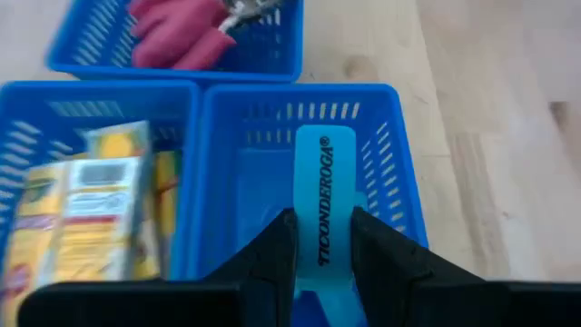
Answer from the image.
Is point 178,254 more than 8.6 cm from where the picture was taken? Yes
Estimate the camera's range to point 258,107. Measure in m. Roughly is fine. 0.18 m
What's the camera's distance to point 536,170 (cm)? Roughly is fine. 22 cm
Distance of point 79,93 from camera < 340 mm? Yes
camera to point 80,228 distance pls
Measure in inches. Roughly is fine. 6 in
